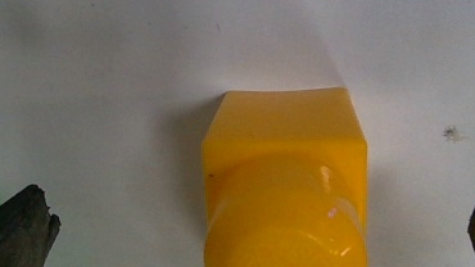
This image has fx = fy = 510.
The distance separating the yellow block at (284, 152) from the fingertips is 1.7 centimeters.
